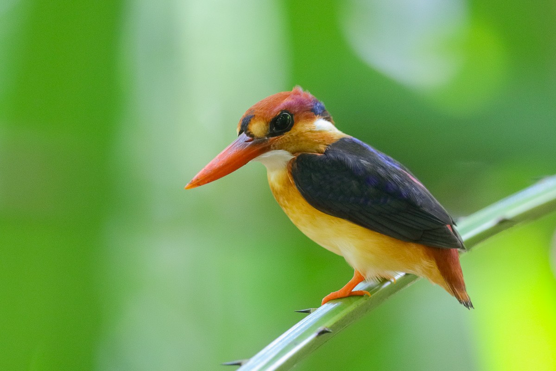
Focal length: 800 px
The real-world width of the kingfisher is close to 5.3 centimeters.
